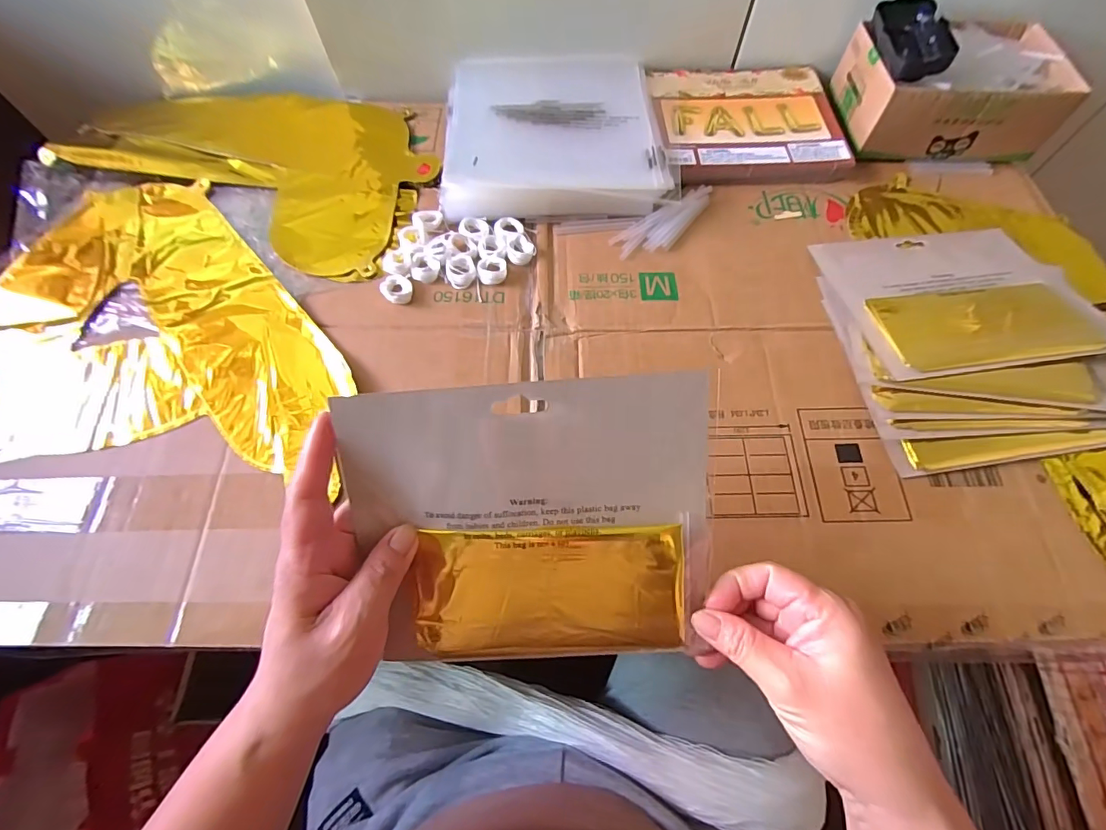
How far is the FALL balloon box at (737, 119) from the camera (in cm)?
51.6
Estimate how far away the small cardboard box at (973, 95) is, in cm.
49.1
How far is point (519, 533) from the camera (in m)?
0.255
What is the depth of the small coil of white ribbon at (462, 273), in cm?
43.4
